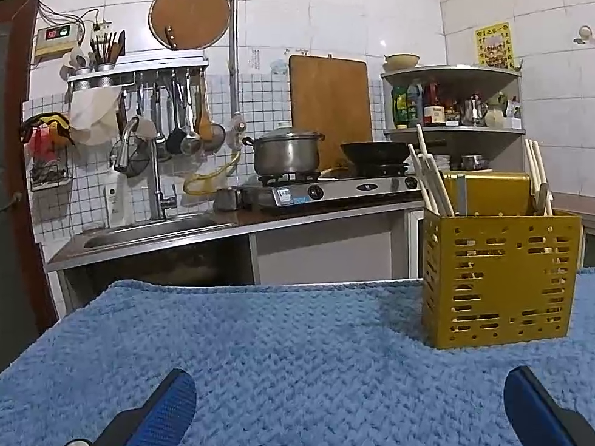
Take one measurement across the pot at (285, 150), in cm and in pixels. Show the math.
Real span ≈ 23.2 cm
Edges: (253, 154), (318, 148)
Span in pixels = √((318 − 253)² + (154 − 148)²) = 65 px
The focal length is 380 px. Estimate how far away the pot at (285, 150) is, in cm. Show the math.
Distance from the camera = focal length × real span ÷ span in pixels = 380 × 23.2 ÷ 65 = 135.6 cm
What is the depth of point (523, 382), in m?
0.097
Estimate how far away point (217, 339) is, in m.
0.381
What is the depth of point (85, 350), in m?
0.337
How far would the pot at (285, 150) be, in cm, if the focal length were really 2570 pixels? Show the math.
Distance from the camera = focal length × real span ÷ span in pixels = 2570 × 23.2 ÷ 65 = 917.3 cm
